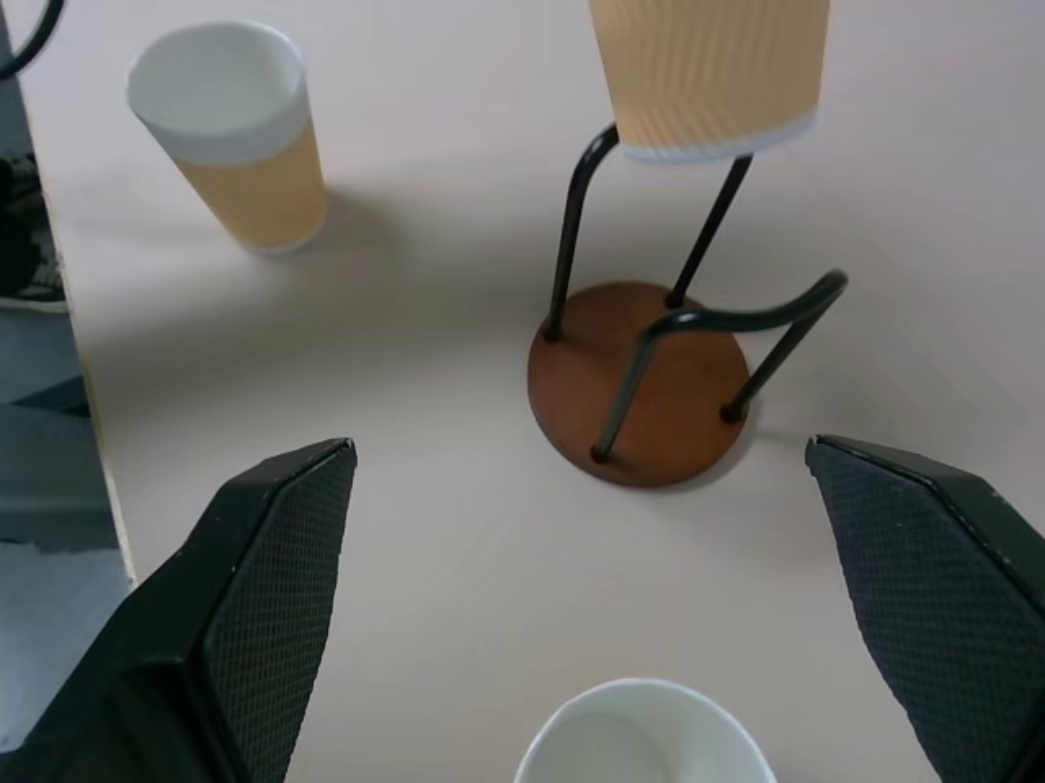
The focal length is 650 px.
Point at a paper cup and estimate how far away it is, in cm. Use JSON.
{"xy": [219, 93], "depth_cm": 29.0}
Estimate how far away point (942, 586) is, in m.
0.071
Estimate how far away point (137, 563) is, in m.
0.265
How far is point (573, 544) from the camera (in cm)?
27.7
